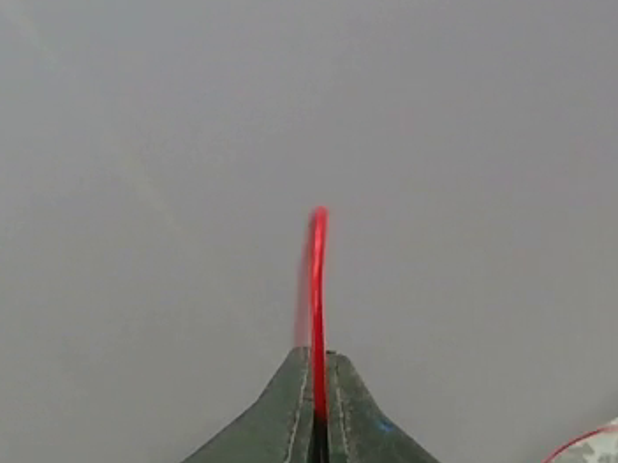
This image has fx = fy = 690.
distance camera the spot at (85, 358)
around 72.7 cm
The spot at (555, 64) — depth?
around 71.4 cm
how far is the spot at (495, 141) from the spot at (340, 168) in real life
around 16.7 cm
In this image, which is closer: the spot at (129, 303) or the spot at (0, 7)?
the spot at (0, 7)
